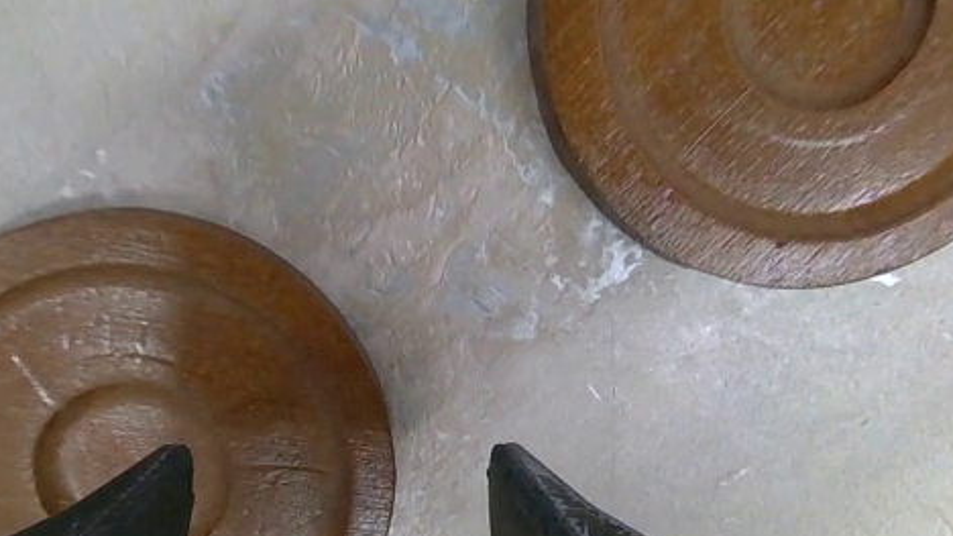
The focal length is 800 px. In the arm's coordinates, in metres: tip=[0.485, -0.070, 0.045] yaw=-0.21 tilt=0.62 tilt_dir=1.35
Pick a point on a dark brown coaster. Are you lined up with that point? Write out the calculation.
Dark brown coaster: at (90, 341)
Spot straight below the gripper: (341, 430)
Offset right in the picture ≈ -0.049 m
Offset up in the picture ≈ 0.020 m
Picture right, in the arm's axes = (cos(yaw), sin(yaw)) = (cos(-0.21), sin(-0.21)) = (0.978, -0.208)
Picture up, in the arm's axes = (-sin(yaw), cos(yaw)) = (0.208, 0.978)
Move = offset right * picture right + offset up * picture up = -0.049 * (0.978, -0.208) + 0.020 * (0.208, 0.978) = (-0.044, 0.030) m
Goal = tip + move = (0.485, -0.070) + (-0.044, 0.030) = (0.441, -0.040) m
Distance to move = sqrt((-0.044)^2 + 0.030^2) = 0.053 m
Lined up (within 0.02 m)? 0.053 >= 0.02, so no
